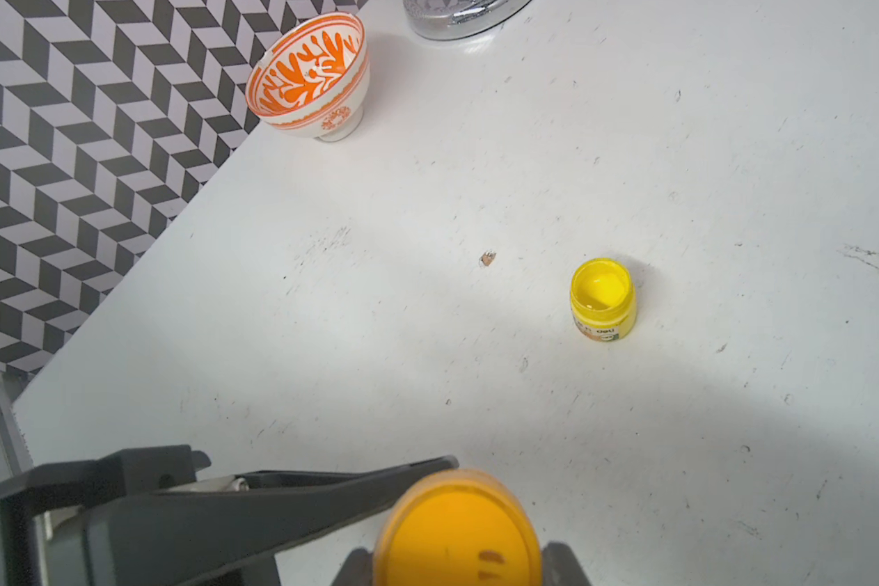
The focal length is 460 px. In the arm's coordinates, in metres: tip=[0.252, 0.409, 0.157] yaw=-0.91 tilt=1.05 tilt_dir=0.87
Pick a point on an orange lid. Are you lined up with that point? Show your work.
Orange lid: pixel (456, 557)
Where the gripper would land if lowered vertically: (435, 572)
Error right in the picture ≈ 0.006 m
Error up in the picture ≈ 0.001 m
Picture right, in the arm's axes = (cos(yaw), sin(yaw)) = (cos(-0.91), sin(-0.91)) = (0.614, -0.790)
Picture up, in the arm's axes = (-sin(yaw), cos(yaw)) = (0.790, 0.614)
Move = error right · picture right + error up · picture up = 0.006 · (0.614, -0.790) + 0.001 · (0.790, 0.614) = (0.004, -0.004) m
New position = tip + move = (0.252, 0.409) + (0.004, -0.004) = (0.256, 0.405) m
Distance to move = √(0.004² + (-0.004)²) = 0.006 m
Lined up (within 0.02 m)? 0.006 < 0.02, so yes
